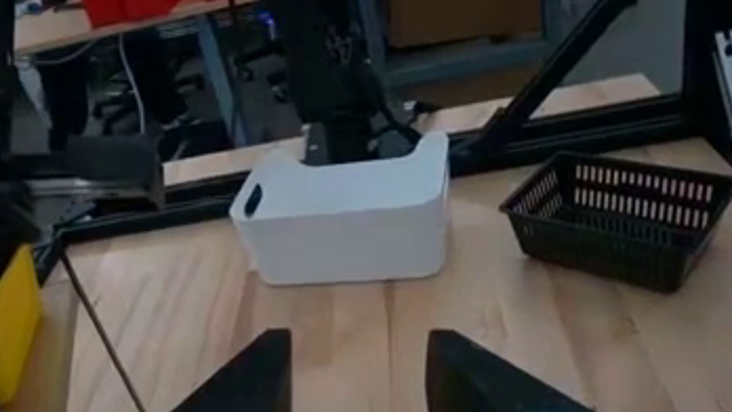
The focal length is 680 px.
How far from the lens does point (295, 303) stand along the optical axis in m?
0.624

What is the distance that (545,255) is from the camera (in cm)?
60.6

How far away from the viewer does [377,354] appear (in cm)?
54.6

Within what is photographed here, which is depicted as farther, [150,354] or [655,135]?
[655,135]

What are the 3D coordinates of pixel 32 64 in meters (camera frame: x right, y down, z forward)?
(-1.424, -0.607, 2.822)

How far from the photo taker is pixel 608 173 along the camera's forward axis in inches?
25.79

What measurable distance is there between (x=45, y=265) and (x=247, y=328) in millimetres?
297

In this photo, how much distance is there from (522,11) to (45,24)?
77.72 inches

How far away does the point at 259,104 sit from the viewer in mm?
3453

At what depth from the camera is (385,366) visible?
1.745 ft

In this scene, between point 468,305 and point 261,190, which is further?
point 261,190

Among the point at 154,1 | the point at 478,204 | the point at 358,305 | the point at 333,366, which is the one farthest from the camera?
the point at 154,1

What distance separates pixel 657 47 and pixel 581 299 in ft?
8.656

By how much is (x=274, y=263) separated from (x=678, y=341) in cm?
34.4

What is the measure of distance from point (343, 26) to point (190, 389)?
1.233 ft

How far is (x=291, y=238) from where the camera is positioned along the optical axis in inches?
24.49

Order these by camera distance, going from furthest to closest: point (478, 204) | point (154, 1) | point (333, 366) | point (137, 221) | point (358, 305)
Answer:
1. point (154, 1)
2. point (137, 221)
3. point (478, 204)
4. point (358, 305)
5. point (333, 366)

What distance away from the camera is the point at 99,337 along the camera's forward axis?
62.8 centimetres

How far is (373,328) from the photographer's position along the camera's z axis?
57.5 cm

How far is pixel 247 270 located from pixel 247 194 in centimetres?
7.8

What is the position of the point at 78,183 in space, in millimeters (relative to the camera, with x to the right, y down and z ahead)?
(-113, -9, 260)

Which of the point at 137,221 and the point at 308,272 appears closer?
the point at 308,272

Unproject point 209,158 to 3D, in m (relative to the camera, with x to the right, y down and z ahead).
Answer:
(-0.224, -0.067, 0.957)
